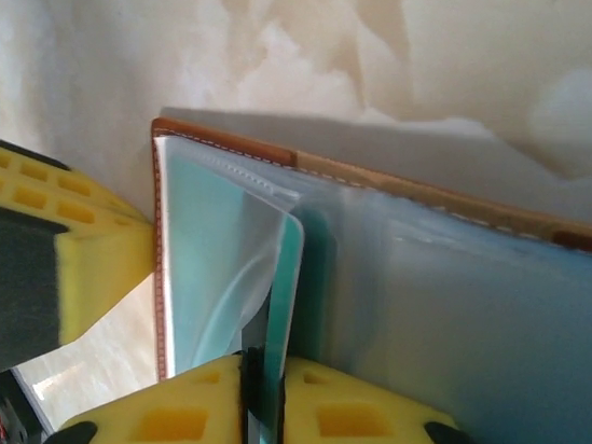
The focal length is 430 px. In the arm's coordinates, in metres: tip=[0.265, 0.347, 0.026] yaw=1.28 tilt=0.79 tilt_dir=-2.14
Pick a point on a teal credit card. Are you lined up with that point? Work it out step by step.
Teal credit card: at (289, 289)
Spot straight below the gripper: (262, 377)
Error right in the picture ≈ 0.004 m
Error up in the picture ≈ 0.021 m
Picture right, in the arm's axes = (cos(yaw), sin(yaw)) = (cos(1.28), sin(1.28)) = (0.287, 0.958)
Picture up, in the arm's axes = (-sin(yaw), cos(yaw)) = (-0.958, 0.287)
Move = error right × picture right + error up × picture up = 0.004 × (0.287, 0.958) + 0.021 × (-0.958, 0.287) = (-0.019, 0.010) m
Goal = tip + move = (0.265, 0.347) + (-0.019, 0.010) = (0.246, 0.357) m
Distance to move = √((-0.019)² + 0.010²) = 0.021 m
Lined up (within 0.02 m)? 0.021 ≥ 0.02, so no
